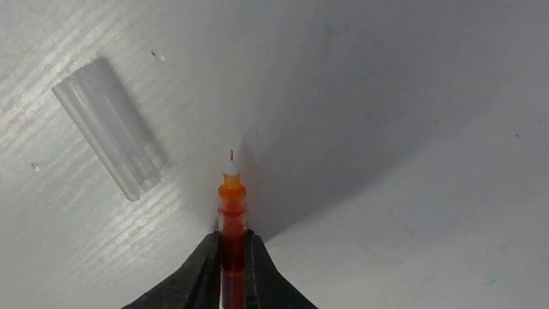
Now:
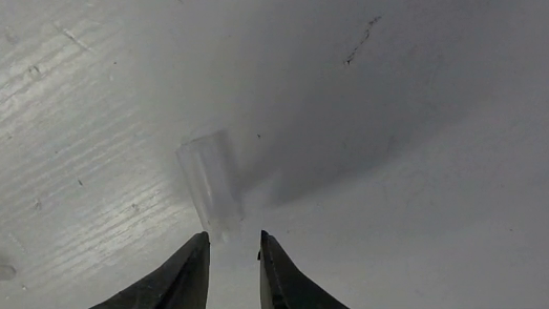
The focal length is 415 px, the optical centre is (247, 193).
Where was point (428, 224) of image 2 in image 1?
[400, 142]
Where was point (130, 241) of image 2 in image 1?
[42, 207]
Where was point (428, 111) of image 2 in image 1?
out of view
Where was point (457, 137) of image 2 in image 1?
[415, 15]
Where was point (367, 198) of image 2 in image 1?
[311, 117]
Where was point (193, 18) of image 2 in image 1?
out of view
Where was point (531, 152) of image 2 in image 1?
[528, 22]
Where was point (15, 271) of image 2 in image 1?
out of view
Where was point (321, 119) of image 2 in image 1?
[224, 18]
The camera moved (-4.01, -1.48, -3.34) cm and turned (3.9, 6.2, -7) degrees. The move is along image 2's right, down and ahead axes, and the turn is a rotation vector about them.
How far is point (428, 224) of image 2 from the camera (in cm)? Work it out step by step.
Match in image 1: (400, 142)
Lens distortion: small
With the camera's turn undone = (400, 142) rotated by (-3.9, -6.2, 7) degrees = (353, 187)
Shift in x = 353 - 428 = -75 px
Pixels from centre = 353 - 247 = 106 px
Depth = (focal length * move right - pixels from centre * move ahead) / shift = (415 * (-4.01) - 106 * (-3.34)) / (-75) = (-1664.15 - (-354.04)) / (-75) = -1310.11 / (-75) = 17.5 cm
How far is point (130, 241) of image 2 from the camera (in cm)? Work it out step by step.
Match in image 1: (42, 207)
Lens distortion: small
With the camera's turn undone = (42, 207) rotated by (-3.9, -6.2, 7) degrees = (-20, 207)
Shift in x = -20 - 130 = -150 px
Pixels from centre = -20 - 247 = -267 px
Depth = (focal length * move right - pixels from centre * move ahead) / shift = (415 * (-4.01) - (-267) * (-3.34)) / (-150) = (-1664.15 - 891.78) / (-150) = -2555.93 / (-150) = 17.0 cm
